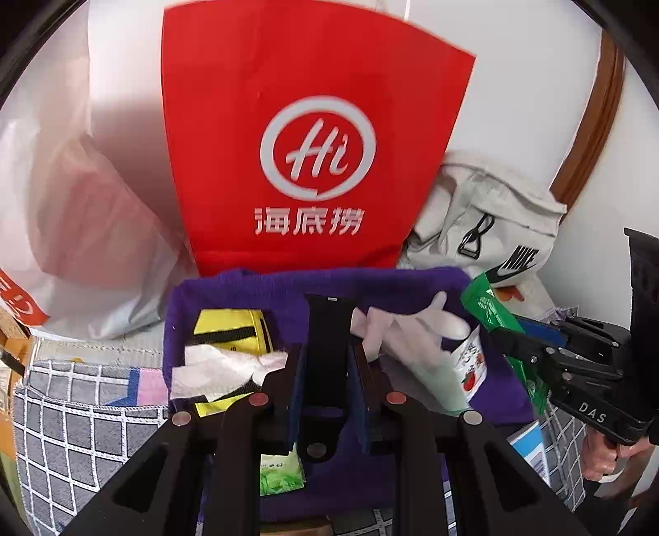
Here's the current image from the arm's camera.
(1) When you look at this picture and think about how far things are from the camera, which would you say is nearer, the surface at (164, 309) or the surface at (307, 471)?
[A] the surface at (307, 471) [B] the surface at (164, 309)
Solution: [A]
(2) When you look at this picture and think about how far things are from the camera, which would you say is nearer, the surface at (148, 114) or the surface at (266, 135)?
[A] the surface at (148, 114) [B] the surface at (266, 135)
Solution: [B]
(3) When you look at this picture and think about how far things are from the camera, which would you say is nearer, the surface at (330, 368) or the surface at (268, 417)?
[A] the surface at (330, 368) [B] the surface at (268, 417)
Solution: [B]
(4) depth of the surface at (298, 323)
[A] 0.24 m [B] 0.11 m
Solution: [A]
(5) I want to know how far the surface at (330, 368) is from the surface at (148, 114).
[A] 0.82 m [B] 0.30 m [C] 0.50 m
Solution: [B]
